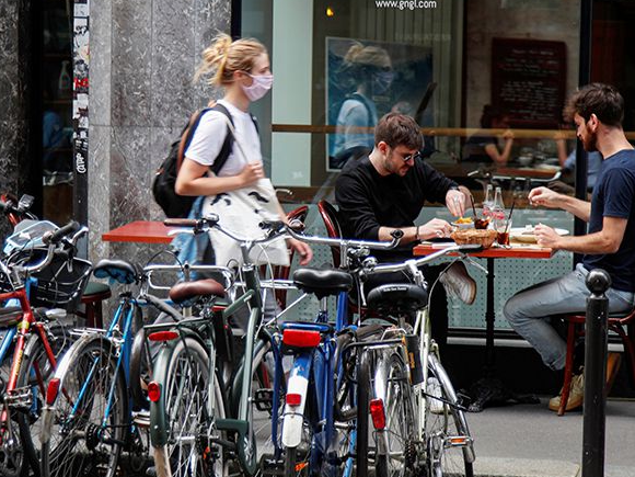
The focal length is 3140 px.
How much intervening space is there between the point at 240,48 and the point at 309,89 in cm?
486

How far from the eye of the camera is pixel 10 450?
14.5 meters

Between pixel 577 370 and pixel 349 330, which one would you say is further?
pixel 577 370

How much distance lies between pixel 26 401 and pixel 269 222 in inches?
53.3

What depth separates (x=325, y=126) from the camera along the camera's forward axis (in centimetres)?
1978

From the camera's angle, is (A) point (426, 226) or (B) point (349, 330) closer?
(B) point (349, 330)

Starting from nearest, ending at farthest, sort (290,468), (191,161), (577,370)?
(290,468) → (191,161) → (577,370)

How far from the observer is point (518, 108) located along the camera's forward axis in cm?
1928

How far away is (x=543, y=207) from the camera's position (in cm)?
1915

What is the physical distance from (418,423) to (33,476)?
8.73ft

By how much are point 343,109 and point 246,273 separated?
6221 millimetres

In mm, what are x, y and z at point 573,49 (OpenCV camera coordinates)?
(1549, -1141, 19067)

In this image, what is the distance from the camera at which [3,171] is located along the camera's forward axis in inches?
825

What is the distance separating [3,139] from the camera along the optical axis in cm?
2091

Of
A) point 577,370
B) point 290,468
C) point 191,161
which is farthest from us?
point 577,370

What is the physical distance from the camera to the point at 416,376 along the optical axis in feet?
44.3

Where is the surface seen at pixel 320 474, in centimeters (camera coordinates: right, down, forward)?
(1, 99, 1318)

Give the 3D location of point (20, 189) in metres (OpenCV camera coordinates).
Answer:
(-2.03, -0.34, 21.39)

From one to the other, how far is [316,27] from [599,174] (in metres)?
3.39

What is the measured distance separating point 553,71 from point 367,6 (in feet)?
4.04

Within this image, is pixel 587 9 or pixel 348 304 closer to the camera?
pixel 348 304

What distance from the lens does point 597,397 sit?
1253 centimetres

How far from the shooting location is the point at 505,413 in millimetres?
17740
